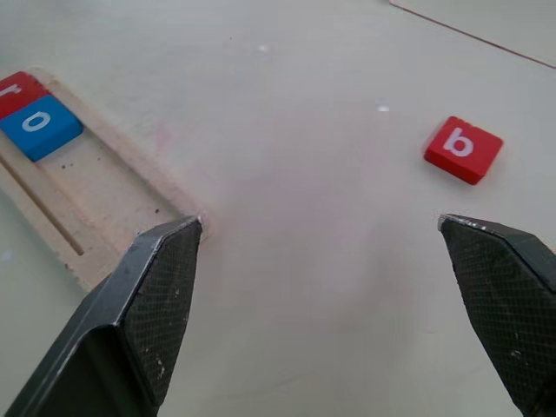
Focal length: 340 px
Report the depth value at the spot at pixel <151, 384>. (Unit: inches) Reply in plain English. Its depth is about 2.5 in.
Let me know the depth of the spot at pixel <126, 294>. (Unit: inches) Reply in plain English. 2.4 in.
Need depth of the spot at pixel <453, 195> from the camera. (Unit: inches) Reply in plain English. 6.8 in from the camera.
